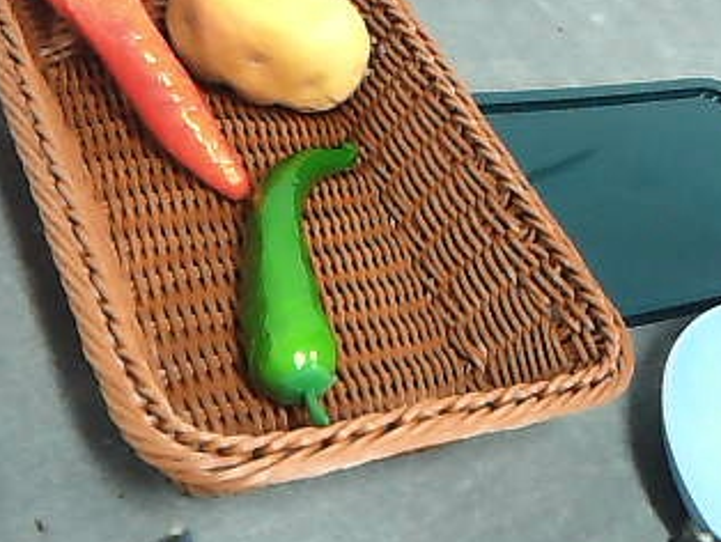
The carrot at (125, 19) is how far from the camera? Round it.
43 cm
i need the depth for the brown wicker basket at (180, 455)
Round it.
30 cm
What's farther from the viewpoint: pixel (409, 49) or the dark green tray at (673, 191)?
The dark green tray at (673, 191)
